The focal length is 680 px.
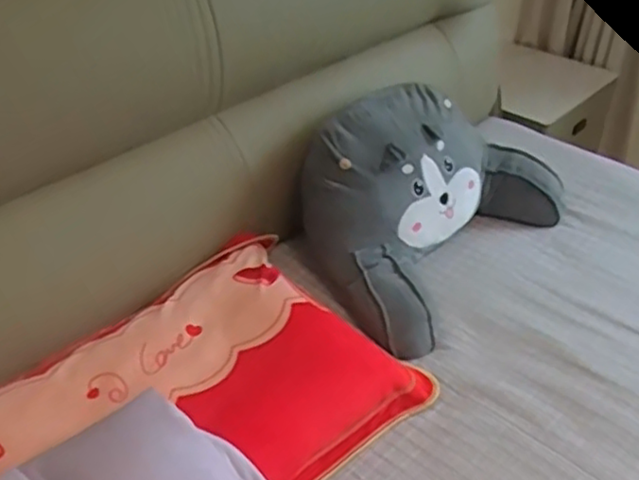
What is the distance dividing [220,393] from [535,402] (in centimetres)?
50.8

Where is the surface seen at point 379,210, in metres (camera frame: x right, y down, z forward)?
(0.111, -0.055, 1.253)

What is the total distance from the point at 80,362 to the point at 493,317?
0.732m

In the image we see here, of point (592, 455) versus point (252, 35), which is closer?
point (592, 455)

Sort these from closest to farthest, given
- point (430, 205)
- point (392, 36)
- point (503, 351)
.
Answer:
1. point (503, 351)
2. point (430, 205)
3. point (392, 36)

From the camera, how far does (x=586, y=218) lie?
59.28 inches

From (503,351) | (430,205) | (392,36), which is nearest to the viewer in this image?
(503,351)

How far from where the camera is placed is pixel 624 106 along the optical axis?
2.325 m

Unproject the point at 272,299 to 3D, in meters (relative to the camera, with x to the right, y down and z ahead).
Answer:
(-0.079, 0.100, 1.154)

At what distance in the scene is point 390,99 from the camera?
4.471ft

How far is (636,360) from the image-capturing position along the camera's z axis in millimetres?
1184

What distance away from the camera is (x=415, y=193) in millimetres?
1293

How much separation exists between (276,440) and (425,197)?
560mm

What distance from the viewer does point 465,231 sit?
1.453 meters

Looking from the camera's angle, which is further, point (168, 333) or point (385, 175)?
point (385, 175)

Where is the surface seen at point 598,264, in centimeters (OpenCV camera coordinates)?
(58.3, 5.0, 142.1)

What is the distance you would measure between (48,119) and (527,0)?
1.793 metres

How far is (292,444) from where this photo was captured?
3.320 ft

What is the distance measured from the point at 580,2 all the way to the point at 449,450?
1.778 m

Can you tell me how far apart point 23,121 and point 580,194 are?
1160 mm

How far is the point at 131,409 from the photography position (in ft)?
2.948

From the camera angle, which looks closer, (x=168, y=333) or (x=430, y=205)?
(x=168, y=333)

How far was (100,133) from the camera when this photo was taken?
120.6 centimetres
